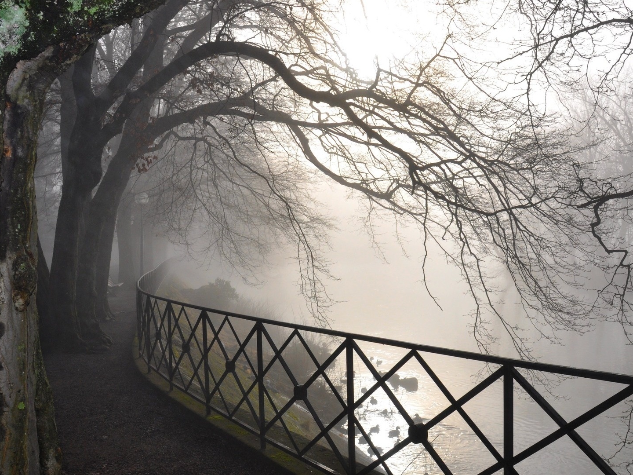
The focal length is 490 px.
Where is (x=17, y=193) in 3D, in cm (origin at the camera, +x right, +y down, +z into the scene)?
(-174, -26, 292)

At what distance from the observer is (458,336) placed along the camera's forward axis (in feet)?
63.7

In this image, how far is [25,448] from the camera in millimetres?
2815

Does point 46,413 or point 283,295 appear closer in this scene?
point 46,413

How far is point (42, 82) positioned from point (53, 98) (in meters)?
10.0

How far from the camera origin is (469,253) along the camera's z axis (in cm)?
684

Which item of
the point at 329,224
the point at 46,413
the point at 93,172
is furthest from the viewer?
the point at 329,224

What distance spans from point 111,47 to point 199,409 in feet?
46.5

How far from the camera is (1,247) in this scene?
2.76 meters

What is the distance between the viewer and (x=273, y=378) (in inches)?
485

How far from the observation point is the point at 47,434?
318 centimetres

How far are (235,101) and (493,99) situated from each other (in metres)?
4.19

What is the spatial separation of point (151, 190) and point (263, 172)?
253 inches

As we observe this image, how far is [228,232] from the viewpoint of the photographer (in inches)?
477

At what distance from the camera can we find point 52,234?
4879 cm

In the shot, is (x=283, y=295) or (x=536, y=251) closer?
(x=536, y=251)

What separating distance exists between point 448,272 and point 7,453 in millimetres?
36843

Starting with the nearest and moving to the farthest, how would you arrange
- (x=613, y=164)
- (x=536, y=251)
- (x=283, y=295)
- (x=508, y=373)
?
(x=508, y=373)
(x=536, y=251)
(x=613, y=164)
(x=283, y=295)

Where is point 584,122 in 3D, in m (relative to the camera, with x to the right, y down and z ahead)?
(2.66, -1.14, 4.76)

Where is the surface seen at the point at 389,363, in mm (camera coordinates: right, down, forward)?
(2428, 4197, 16194)

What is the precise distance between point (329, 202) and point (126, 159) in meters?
5.53

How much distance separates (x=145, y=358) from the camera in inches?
315

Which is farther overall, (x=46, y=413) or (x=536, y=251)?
(x=536, y=251)
